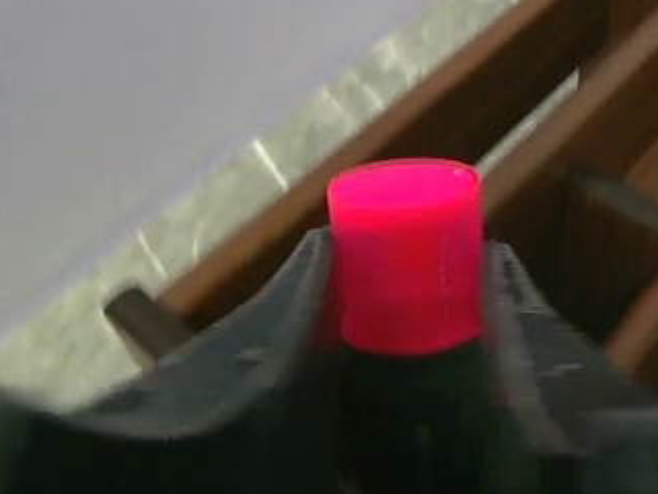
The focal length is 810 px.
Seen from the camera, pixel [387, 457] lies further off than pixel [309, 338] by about 0.053 m.
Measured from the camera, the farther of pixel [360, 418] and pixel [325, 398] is pixel [360, 418].
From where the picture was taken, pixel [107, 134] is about 0.341 m away.
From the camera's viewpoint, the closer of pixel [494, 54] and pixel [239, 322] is pixel [239, 322].
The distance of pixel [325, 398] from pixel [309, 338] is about 0.013 m.
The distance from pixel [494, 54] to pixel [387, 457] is 0.117 m.
